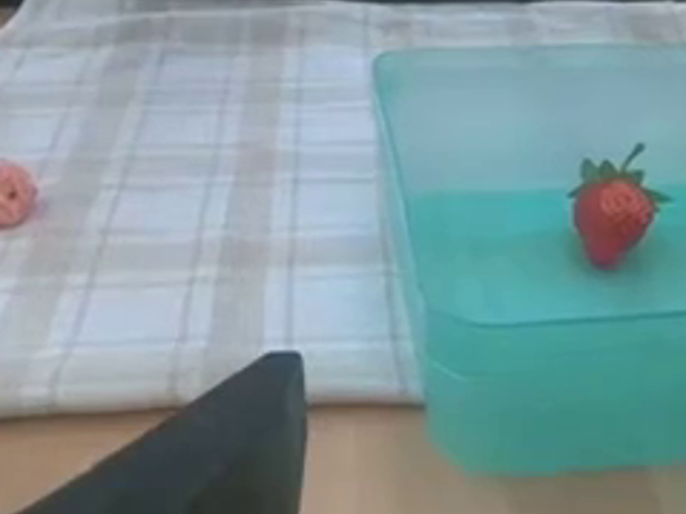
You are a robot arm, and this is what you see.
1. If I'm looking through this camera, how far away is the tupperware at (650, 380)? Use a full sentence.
The range from the camera to the tupperware at (650, 380) is 26.5 cm.
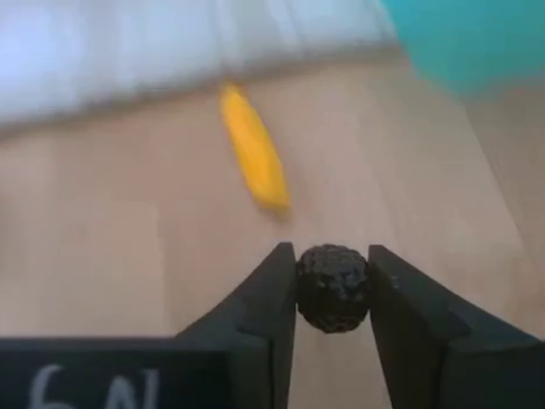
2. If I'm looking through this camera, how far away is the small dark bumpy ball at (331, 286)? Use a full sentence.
The range from the camera to the small dark bumpy ball at (331, 286) is 9.6 cm.
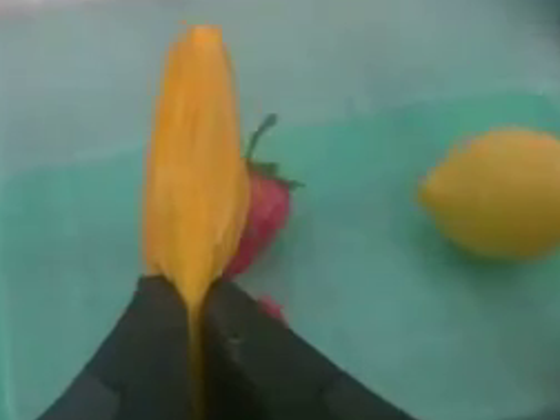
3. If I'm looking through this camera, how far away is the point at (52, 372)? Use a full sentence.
The range from the camera to the point at (52, 372) is 22.4 cm.
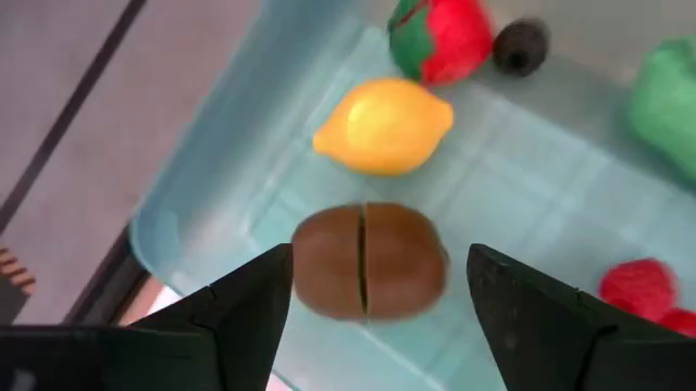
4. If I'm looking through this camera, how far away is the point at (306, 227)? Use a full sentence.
The range from the camera to the point at (306, 227) is 12.9 cm.
